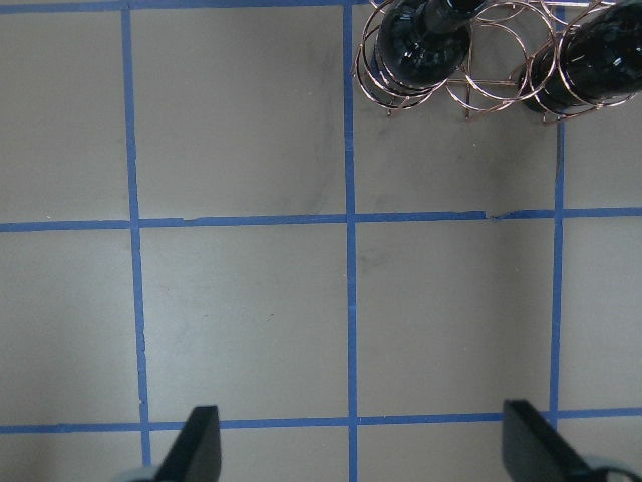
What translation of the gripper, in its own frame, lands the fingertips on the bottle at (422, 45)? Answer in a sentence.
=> Using the gripper's own axes, the move from the fingertips to the bottle at (422, 45) is 2.4 inches to the right, 7.2 inches up and 7.6 inches forward.
